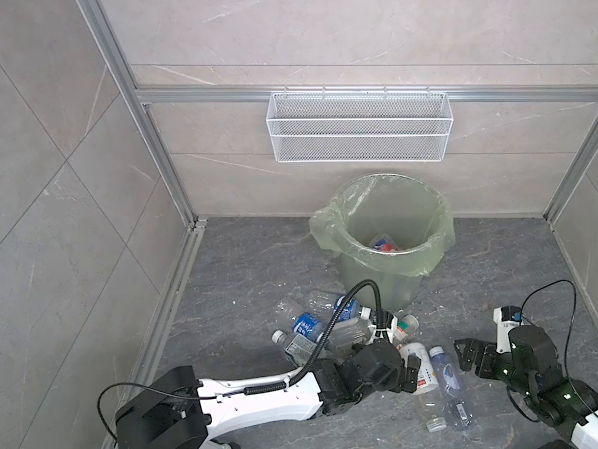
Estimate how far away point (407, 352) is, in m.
0.869
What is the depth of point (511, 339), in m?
0.643
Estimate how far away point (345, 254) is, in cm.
81.0
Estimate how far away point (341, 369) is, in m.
0.630
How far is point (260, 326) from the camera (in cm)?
98.4
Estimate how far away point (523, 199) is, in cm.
122.0
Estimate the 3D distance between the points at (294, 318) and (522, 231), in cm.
76.8
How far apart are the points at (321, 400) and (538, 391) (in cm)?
35.1
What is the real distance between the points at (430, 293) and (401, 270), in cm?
24.9
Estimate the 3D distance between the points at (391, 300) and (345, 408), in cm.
38.7
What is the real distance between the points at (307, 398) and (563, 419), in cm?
38.4
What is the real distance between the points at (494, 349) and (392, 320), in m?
0.203
